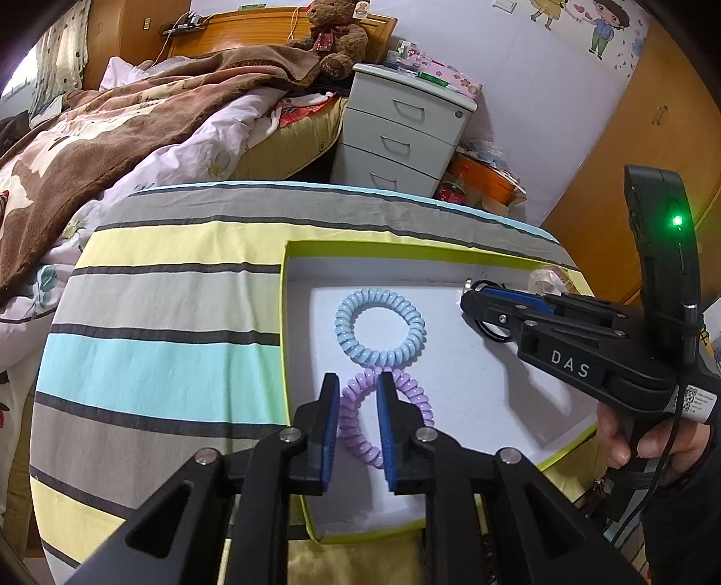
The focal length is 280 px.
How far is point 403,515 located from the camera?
10.5 cm

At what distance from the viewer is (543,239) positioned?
0.321 metres

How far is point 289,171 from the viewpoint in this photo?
2.318ft

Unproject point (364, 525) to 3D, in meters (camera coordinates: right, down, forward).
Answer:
(0.004, 0.097, 0.097)

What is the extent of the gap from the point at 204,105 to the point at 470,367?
70.2 centimetres

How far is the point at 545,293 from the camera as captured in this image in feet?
0.644

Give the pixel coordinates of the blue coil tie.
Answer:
(380, 326)

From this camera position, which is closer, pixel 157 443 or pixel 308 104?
pixel 157 443

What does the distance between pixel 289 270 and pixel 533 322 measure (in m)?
0.137

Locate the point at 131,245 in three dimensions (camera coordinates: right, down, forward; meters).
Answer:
(-0.174, -0.050, 0.158)

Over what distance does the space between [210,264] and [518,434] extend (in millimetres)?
235

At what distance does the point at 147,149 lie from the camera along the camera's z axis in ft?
1.040

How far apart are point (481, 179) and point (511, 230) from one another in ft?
2.820

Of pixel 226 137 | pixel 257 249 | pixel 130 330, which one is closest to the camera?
pixel 130 330

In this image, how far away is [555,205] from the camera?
3.459 feet

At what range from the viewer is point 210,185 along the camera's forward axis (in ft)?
0.704

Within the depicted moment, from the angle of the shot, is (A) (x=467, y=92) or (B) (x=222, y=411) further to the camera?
(A) (x=467, y=92)

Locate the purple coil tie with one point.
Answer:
(408, 398)

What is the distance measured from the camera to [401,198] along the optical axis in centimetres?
26.5
